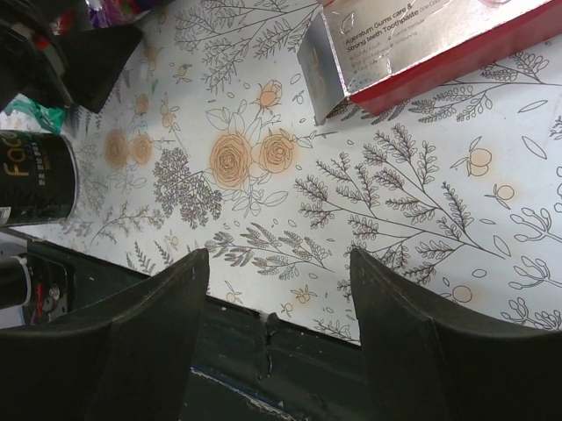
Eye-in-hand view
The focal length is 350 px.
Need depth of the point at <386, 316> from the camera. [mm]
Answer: 96mm.
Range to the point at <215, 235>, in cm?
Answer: 26.8cm.
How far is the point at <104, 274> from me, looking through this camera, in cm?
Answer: 36.6cm.
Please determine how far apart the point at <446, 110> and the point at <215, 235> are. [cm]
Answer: 17.8cm.
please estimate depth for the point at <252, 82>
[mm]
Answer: 238mm.
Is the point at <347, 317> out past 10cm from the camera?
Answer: Yes.
